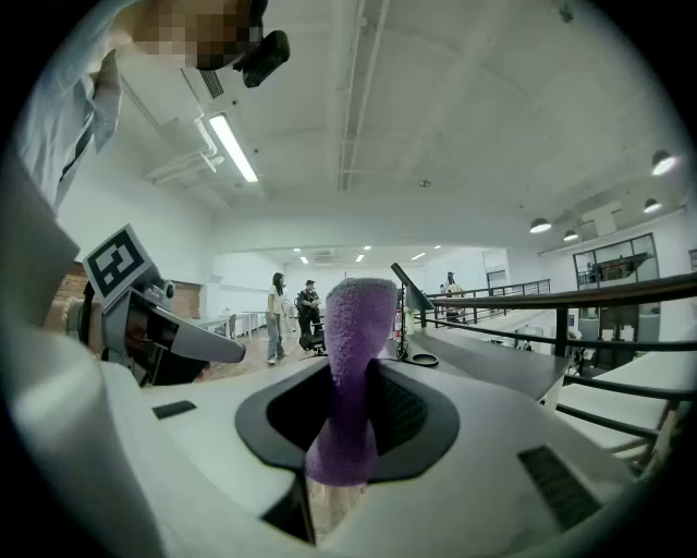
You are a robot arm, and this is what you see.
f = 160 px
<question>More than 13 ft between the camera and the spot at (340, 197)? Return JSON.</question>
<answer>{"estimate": false}</answer>
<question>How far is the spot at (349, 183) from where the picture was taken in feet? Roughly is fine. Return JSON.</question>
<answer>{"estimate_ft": 10}</answer>
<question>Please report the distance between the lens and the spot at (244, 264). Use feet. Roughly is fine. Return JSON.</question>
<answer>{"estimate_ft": 14}</answer>
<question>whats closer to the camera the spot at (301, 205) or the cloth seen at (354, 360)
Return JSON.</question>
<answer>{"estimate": "cloth seen at (354, 360)"}</answer>
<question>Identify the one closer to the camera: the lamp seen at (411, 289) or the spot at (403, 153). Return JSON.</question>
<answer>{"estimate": "lamp seen at (411, 289)"}</answer>
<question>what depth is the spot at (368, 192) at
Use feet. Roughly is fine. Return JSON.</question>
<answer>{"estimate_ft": 11}</answer>
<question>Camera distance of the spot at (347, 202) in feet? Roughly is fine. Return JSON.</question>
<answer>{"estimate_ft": 11}</answer>
